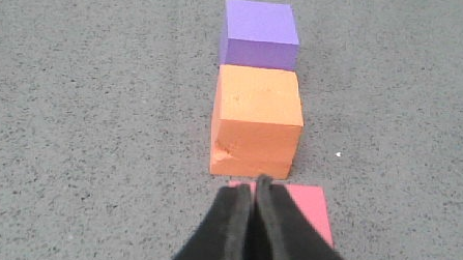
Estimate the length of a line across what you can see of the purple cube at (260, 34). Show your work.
Real size: about 6.3 cm
Edge pixels: (223, 31), (297, 38)
Size in the image = sqrt((297 - 223)^2 + (38 - 31)^2) = 74 px
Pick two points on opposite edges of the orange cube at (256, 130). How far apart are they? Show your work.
Real size: about 8.2 cm
Edge pixels: (253, 175), (261, 68)
Size in the image = sqrt((261 - 253)^2 + (175 - 68)^2) = 107 px
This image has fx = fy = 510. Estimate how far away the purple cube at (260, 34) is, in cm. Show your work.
Depth = focal length * real size / size in the image = 510 * 6.3 / 74 = 43.4 cm
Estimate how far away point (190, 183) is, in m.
0.375
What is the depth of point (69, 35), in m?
0.478
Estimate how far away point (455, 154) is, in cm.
44.3
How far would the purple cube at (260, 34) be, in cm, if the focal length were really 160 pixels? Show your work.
Depth = focal length * real size / size in the image = 160 * 6.3 / 74 = 13.6 cm
